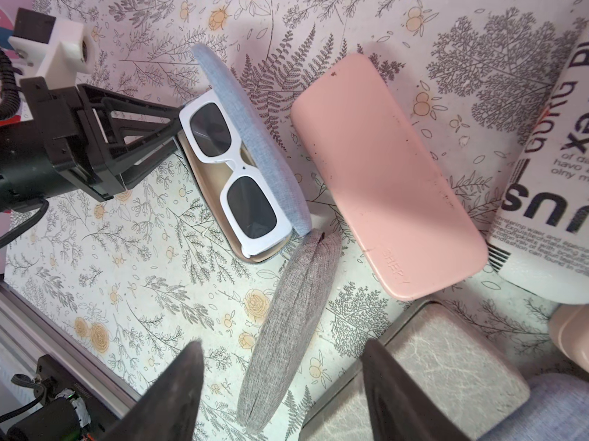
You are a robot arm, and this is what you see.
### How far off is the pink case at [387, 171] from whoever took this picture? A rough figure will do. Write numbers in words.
one hundred seventy-eight millimetres

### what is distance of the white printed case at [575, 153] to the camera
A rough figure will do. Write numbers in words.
one hundred forty-seven millimetres

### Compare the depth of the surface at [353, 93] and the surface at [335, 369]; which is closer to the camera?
the surface at [353, 93]

